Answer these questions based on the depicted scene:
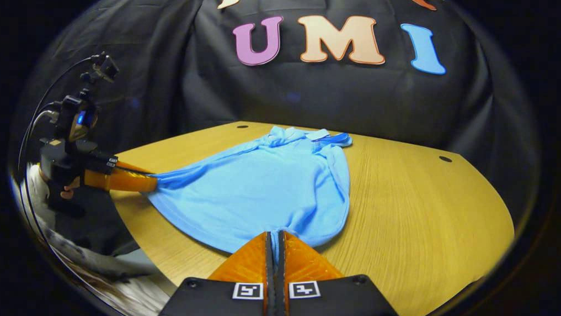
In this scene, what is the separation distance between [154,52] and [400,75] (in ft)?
3.684

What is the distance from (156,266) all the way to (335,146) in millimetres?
492

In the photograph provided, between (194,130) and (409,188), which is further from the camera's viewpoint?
(194,130)

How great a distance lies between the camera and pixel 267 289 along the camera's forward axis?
64 millimetres

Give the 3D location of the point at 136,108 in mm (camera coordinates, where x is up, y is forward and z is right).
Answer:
(283, 626, -714)

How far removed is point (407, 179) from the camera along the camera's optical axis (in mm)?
293

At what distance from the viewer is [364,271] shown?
122 mm

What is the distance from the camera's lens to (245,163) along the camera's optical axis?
1.264 feet

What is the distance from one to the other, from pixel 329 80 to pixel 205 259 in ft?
2.520

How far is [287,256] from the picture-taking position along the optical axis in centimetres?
10.0

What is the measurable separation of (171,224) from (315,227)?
7.33 inches

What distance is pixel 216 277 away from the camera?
0.071 metres

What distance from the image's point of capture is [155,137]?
0.785 m

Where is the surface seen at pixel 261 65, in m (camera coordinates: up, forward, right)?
(0.512, 0.750, -0.088)

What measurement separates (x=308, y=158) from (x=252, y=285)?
0.372m

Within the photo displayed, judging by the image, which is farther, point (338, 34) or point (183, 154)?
point (338, 34)

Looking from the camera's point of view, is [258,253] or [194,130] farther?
[194,130]

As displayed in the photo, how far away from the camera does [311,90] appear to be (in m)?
0.717

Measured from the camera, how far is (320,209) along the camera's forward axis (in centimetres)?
22.8

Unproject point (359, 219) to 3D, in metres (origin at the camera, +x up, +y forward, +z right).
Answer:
(-0.090, 0.201, 0.103)

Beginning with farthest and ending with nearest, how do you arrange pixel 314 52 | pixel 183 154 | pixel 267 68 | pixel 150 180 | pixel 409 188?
pixel 267 68 > pixel 314 52 > pixel 183 154 > pixel 409 188 > pixel 150 180

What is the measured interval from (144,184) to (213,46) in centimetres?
99.2

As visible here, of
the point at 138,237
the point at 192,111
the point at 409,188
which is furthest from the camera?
the point at 192,111
